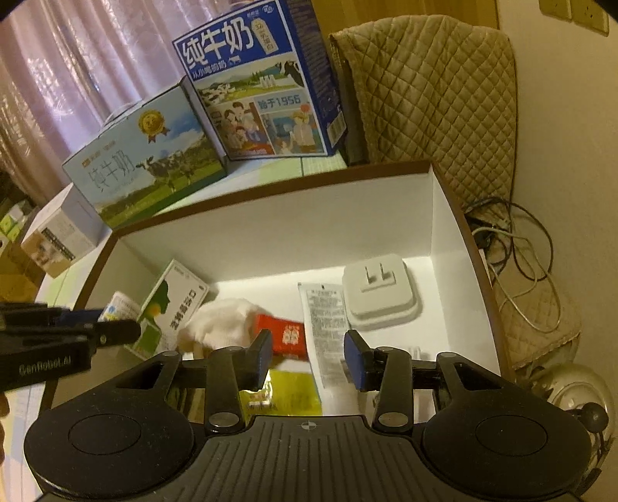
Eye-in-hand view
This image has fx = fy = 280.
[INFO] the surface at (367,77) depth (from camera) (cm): 43.1
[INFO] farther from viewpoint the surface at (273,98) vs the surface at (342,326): surface at (273,98)
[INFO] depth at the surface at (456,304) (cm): 19.5
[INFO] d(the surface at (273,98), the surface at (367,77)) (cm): 18.2
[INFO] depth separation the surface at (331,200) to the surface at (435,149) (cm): 31.2
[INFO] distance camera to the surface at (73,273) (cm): 49.4
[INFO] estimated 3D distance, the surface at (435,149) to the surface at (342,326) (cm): 49.2
